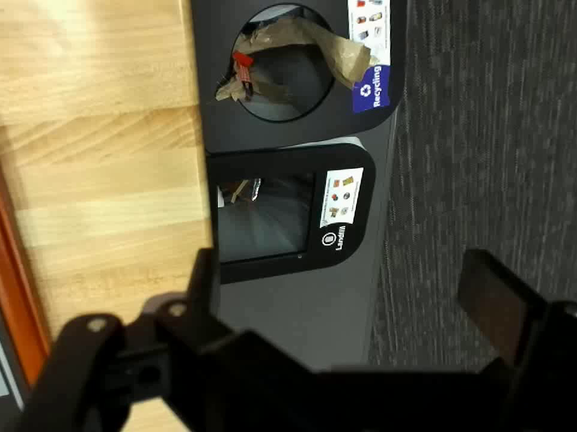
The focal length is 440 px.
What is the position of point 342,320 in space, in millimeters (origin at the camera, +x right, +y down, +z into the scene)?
(219, 425, 1811)

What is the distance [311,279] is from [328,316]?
21.2 centimetres

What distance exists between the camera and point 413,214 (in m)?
1.726

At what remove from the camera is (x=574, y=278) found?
221.3 cm

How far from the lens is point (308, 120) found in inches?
32.04

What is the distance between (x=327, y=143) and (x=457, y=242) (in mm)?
1217

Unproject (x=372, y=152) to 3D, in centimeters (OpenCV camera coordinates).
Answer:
(28.6, -21.8, 153.7)

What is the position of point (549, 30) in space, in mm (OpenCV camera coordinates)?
(869, -622, 1540)

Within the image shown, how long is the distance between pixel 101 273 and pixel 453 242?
1.763 m

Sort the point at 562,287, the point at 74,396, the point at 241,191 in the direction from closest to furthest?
the point at 74,396, the point at 241,191, the point at 562,287

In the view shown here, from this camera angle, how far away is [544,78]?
1.628m

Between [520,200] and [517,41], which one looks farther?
[520,200]

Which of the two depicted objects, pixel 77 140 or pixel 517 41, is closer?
pixel 77 140

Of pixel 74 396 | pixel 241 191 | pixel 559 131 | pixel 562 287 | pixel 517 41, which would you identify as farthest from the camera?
pixel 562 287

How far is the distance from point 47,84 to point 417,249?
5.637 feet

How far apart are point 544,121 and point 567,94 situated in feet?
0.379

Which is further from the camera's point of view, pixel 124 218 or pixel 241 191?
pixel 241 191

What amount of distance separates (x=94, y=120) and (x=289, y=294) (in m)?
1.453

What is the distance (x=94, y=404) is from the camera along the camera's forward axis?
0.082m

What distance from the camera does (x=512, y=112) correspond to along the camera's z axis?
1.658 m

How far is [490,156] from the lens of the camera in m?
1.720

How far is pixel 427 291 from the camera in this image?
194.2 centimetres

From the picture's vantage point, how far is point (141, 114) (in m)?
0.260
